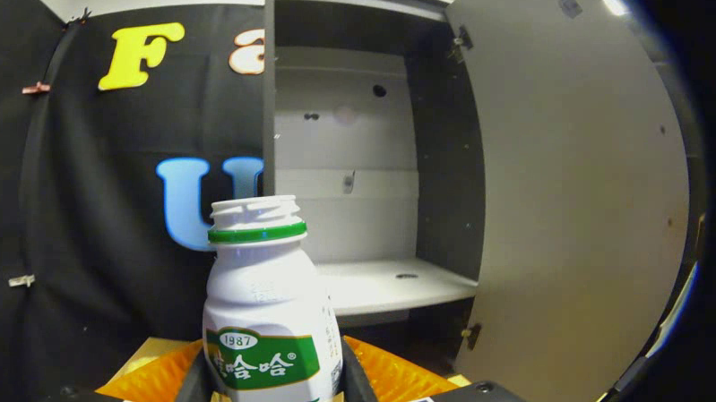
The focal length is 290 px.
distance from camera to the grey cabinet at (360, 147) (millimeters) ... 661
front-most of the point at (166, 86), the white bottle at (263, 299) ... white bottle at (263, 299)
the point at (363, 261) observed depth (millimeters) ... 655
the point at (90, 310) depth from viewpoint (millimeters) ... 513
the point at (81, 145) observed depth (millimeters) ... 511
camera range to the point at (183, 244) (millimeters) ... 651
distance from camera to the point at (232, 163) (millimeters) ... 707
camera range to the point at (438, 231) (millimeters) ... 606
